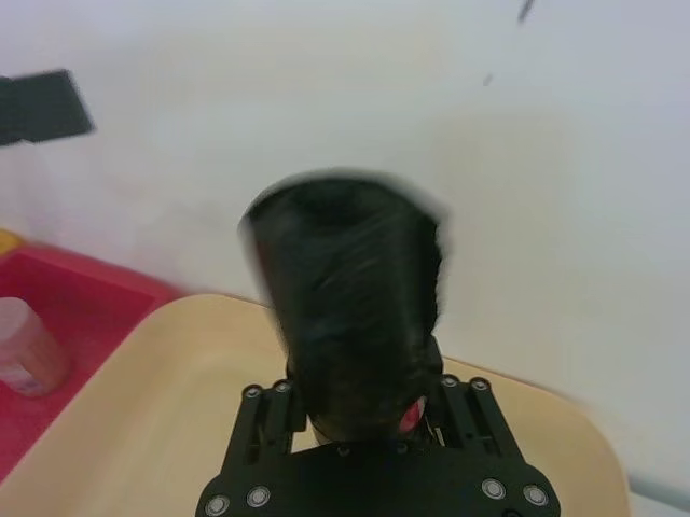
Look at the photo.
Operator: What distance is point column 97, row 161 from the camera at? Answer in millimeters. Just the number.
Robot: 306
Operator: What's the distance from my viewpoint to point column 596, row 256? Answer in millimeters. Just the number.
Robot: 212
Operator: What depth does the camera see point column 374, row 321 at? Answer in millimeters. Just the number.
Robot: 93
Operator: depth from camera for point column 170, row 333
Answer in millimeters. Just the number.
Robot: 353
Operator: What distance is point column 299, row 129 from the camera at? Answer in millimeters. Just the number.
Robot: 225
